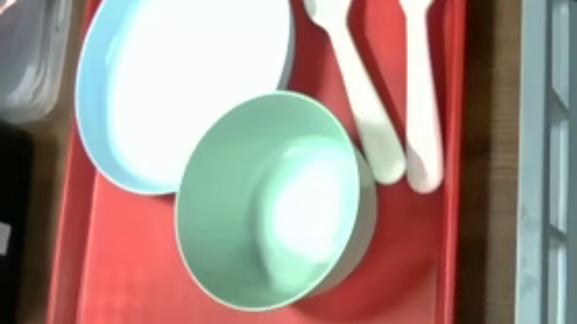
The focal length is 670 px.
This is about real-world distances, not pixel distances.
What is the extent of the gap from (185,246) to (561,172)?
216 millimetres

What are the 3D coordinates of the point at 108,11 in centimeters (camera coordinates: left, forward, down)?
(12.5, 52.0, -10.6)

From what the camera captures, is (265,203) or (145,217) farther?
(145,217)

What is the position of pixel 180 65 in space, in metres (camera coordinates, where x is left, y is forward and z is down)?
(0.071, 0.488, -0.065)

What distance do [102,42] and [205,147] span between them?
0.17 meters

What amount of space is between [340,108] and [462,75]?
8.2 cm

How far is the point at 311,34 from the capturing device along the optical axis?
1.424ft

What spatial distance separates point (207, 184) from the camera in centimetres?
40.1

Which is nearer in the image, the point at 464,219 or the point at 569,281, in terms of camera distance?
the point at 569,281

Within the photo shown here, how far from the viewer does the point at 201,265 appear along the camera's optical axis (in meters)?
0.39

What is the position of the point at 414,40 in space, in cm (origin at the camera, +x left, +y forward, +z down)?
(-7.2, 38.1, -6.8)

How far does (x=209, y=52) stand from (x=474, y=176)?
210mm

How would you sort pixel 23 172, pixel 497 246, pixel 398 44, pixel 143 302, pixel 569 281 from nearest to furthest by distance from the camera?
1. pixel 569 281
2. pixel 497 246
3. pixel 398 44
4. pixel 143 302
5. pixel 23 172

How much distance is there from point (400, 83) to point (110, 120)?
22.6 cm

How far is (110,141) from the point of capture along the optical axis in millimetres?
503

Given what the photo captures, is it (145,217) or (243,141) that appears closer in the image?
(243,141)

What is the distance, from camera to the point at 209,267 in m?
0.39

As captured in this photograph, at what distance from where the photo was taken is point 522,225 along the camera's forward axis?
9.04 inches

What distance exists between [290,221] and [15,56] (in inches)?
11.74

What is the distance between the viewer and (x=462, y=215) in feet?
1.14

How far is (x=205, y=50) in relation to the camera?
477 mm

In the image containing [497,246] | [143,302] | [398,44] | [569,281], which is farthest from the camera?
[143,302]

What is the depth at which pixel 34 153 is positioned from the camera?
56.3 centimetres
